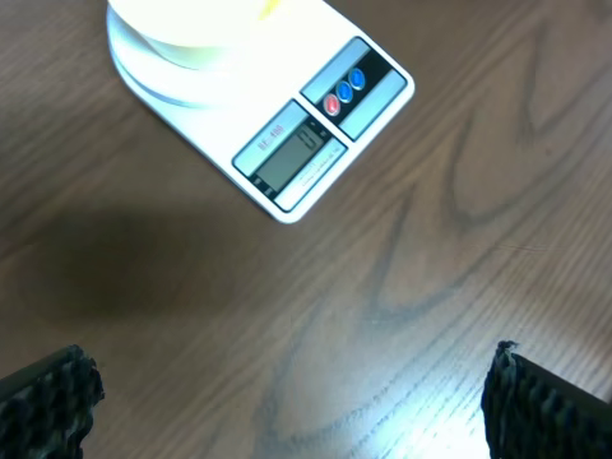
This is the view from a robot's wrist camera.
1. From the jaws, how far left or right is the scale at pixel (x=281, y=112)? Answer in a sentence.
The TCP must translate sideways to align with the scale at pixel (x=281, y=112), by 0.3in to the left.
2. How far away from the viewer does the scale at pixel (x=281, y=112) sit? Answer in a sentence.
Looking through the camera, the scale at pixel (x=281, y=112) is about 11.7in away.
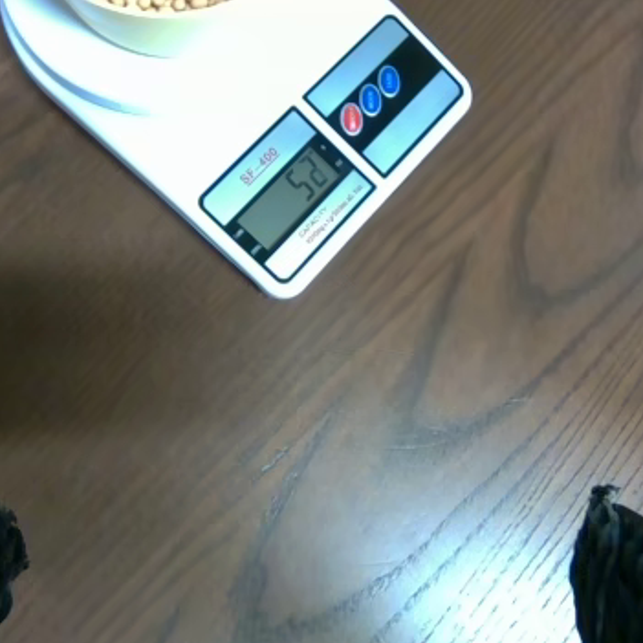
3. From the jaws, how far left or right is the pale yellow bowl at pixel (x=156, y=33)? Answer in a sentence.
The TCP must translate sideways to align with the pale yellow bowl at pixel (x=156, y=33), by 2.2in to the left.
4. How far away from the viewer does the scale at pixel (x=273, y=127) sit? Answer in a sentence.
Looking through the camera, the scale at pixel (x=273, y=127) is about 11.0in away.
